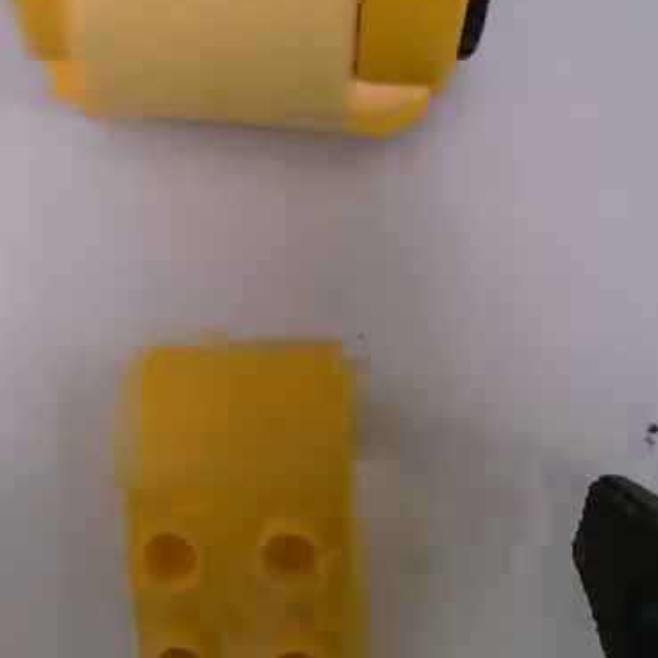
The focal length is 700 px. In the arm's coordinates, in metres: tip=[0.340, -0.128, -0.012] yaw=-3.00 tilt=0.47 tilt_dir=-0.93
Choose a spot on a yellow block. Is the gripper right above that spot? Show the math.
Yellow block: pixel (238, 437)
Where the gripper would land: (247, 519)
Error right in the picture ≈ -0.001 m
Error up in the picture ≈ 0.011 m
Picture right, in the arm's axes = (cos(yaw), sin(yaw)) = (cos(-3.00), sin(-3.00)) = (-0.990, -0.141)
Picture up, in the arm's axes = (-sin(yaw), cos(yaw)) = (0.141, -0.990)
Move = error right × picture right + error up × picture up = -0.001 × (-0.990, -0.141) + 0.011 × (0.141, -0.990) = (0.003, -0.011) m
Goal = tip + move = (0.340, -0.128) + (0.003, -0.011) = (0.343, -0.139) m
Length of the move = √(0.003² + (-0.011)²) = 0.011 m
Lined up (within 0.02 m)? 0.011 < 0.02, so yes
